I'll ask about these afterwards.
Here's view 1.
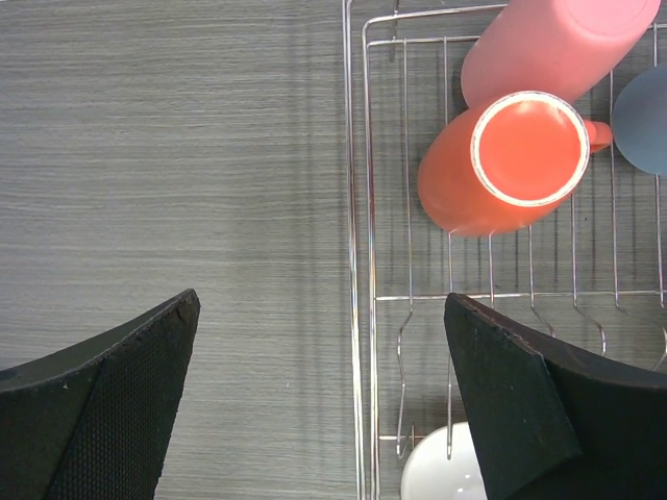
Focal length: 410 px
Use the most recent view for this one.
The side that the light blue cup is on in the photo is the right.
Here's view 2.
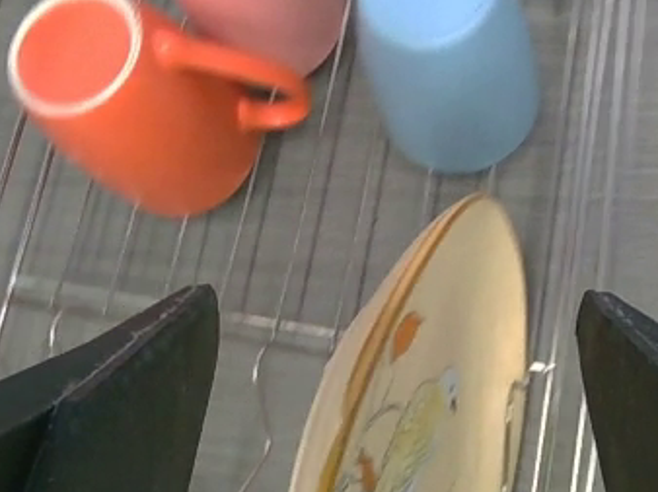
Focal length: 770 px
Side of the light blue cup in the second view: right.
